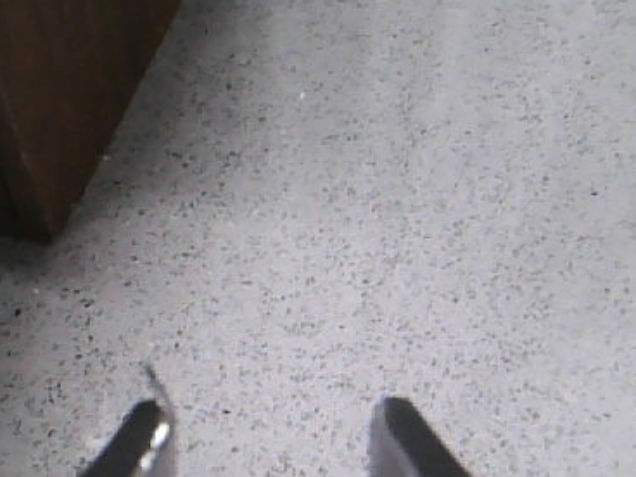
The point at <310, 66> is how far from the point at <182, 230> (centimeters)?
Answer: 11.1 cm
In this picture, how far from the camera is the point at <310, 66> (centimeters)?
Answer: 40.0 cm
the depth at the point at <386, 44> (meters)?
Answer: 0.411 m
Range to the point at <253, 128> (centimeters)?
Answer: 37.4 cm
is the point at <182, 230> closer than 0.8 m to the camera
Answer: yes
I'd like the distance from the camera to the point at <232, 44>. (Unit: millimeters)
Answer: 407 mm
